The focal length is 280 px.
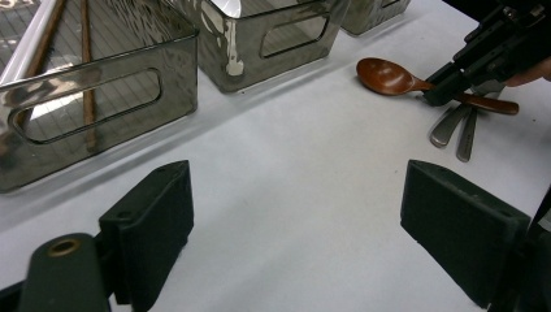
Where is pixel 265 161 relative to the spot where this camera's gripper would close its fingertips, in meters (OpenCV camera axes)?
(-0.018, -0.003, 0.122)

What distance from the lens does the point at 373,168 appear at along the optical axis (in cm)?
25.4

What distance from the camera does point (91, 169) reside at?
0.660ft

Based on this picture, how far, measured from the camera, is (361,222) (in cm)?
22.0

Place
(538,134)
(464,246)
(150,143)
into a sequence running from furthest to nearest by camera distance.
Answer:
1. (538,134)
2. (150,143)
3. (464,246)

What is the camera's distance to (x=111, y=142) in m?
0.206

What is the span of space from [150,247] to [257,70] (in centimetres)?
22.4

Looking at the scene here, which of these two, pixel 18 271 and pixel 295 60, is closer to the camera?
pixel 18 271

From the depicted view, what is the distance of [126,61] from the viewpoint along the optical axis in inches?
6.59

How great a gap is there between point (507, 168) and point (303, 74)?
0.234 m

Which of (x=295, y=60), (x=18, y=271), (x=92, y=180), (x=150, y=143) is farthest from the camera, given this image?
(x=295, y=60)

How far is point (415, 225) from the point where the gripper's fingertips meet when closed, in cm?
4.5

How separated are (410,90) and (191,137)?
0.242m

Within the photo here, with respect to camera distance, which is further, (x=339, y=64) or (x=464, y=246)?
(x=339, y=64)

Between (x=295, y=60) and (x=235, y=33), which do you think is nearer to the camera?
(x=235, y=33)

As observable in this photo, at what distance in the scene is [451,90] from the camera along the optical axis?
29.8 centimetres

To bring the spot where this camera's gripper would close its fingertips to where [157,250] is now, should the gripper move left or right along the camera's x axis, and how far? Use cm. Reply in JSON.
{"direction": "left", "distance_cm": 4.0}

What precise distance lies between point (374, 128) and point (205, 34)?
0.598 feet

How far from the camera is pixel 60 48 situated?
259 mm

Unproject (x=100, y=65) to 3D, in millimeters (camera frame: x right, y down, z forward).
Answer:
(-99, -51, 158)

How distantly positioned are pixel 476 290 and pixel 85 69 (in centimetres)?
19.5

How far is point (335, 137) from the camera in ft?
0.876

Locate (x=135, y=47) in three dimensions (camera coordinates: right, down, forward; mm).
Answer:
(-139, -109, 280)

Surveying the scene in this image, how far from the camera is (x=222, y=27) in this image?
216 millimetres

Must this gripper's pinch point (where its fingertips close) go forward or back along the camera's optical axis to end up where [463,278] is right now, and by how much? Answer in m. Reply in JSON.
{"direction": "back", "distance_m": 0.039}

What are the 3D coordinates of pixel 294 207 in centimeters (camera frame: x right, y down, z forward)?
(1.5, 3.9, 21.7)

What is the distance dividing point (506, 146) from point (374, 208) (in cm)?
19.9
